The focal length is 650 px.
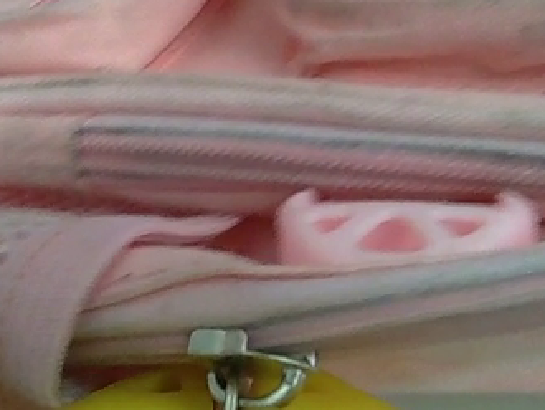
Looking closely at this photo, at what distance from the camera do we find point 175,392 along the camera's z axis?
81mm

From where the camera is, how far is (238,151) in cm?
10.2

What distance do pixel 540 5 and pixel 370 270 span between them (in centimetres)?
6.0

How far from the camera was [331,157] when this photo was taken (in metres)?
0.099

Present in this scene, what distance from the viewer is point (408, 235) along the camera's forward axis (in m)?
0.092

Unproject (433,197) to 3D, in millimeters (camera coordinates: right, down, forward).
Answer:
(24, -1, 99)

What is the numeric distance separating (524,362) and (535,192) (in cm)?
2.4

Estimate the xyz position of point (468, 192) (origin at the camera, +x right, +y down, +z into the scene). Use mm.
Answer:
(29, -2, 98)

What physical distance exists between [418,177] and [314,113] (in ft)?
0.060

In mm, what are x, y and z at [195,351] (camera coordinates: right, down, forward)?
(-9, 18, 80)

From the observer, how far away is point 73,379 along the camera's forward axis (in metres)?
0.086

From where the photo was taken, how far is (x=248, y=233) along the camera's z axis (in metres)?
0.109

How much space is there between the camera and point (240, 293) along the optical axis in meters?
0.083

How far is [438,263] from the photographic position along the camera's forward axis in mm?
85

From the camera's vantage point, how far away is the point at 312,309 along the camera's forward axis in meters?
0.083
